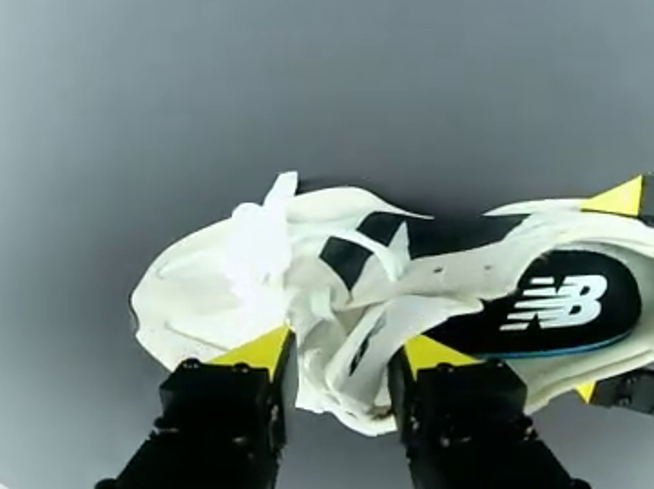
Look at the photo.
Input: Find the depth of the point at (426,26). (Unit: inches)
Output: 8.0 inches
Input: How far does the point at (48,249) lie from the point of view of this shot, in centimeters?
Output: 25.6 centimeters
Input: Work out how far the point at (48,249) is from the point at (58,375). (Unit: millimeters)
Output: 115 millimeters
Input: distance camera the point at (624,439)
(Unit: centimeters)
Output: 21.2 centimeters
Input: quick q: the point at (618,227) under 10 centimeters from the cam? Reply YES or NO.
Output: NO
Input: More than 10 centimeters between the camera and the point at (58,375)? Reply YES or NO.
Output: YES
